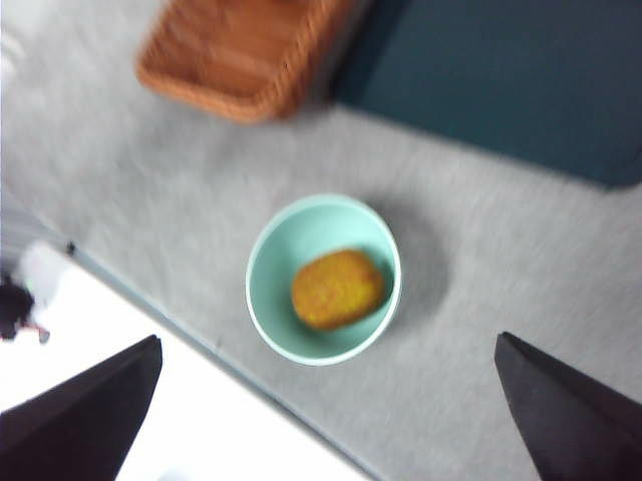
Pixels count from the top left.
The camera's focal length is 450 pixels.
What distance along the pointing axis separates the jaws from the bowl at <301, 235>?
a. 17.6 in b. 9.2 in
b. 9.2 in
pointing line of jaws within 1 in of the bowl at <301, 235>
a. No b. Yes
a. No
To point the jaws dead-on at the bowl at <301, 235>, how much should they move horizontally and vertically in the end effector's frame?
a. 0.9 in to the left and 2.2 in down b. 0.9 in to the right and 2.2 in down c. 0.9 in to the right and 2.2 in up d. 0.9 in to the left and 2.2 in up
a. 0.9 in to the left and 2.2 in down
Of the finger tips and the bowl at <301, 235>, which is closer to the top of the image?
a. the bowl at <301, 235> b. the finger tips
a. the bowl at <301, 235>
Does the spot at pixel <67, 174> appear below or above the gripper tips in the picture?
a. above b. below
a. above
